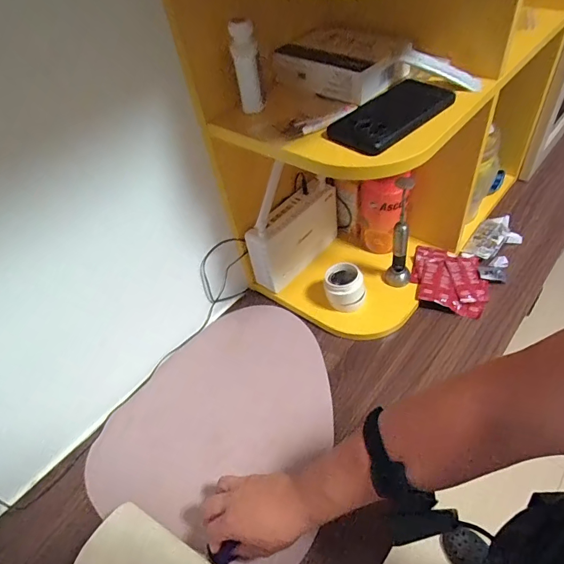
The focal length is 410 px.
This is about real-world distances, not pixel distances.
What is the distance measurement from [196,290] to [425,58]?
507 millimetres

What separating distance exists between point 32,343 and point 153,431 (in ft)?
0.79

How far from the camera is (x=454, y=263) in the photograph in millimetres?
758

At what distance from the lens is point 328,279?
706mm

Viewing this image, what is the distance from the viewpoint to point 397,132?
0.47 m

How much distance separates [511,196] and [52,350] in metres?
1.00

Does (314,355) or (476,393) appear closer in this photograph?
(476,393)

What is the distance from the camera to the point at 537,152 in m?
0.93

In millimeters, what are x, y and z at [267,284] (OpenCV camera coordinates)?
(-24, 7, 761)

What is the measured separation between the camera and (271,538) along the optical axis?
0.43 meters

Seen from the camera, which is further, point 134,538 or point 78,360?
point 78,360

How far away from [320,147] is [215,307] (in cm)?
40.3

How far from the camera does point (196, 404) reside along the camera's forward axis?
66.1 centimetres

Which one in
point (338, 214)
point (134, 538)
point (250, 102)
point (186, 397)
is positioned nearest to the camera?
point (134, 538)

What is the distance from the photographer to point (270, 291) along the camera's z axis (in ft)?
2.52

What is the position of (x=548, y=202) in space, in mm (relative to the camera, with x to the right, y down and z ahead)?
(709, -211, 1062)

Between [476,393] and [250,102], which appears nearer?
[476,393]

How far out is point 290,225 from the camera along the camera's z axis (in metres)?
0.71

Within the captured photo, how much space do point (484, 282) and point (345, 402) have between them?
345 millimetres

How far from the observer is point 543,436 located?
30.3 cm

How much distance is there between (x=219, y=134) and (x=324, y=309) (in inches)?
13.02

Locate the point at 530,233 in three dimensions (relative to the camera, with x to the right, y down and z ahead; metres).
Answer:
(0.513, -0.100, 0.821)

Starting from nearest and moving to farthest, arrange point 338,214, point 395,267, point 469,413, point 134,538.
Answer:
point 469,413
point 134,538
point 395,267
point 338,214
